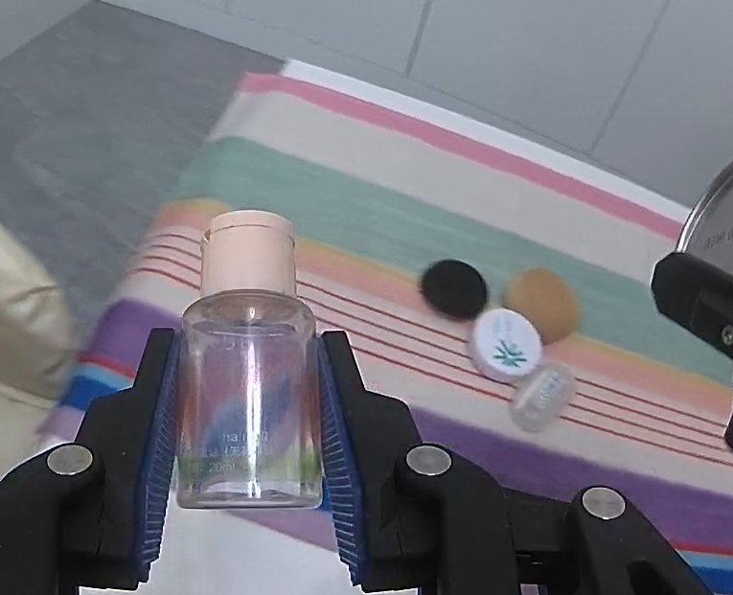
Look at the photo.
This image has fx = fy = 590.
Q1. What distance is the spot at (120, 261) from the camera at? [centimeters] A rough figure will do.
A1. 93 cm

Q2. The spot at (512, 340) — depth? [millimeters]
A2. 431 mm

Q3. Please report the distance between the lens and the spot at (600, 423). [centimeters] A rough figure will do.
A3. 43 cm

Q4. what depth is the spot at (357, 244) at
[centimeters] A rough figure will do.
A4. 47 cm

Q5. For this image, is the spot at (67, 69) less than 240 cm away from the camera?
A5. yep

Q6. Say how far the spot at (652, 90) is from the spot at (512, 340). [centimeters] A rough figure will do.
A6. 98 cm

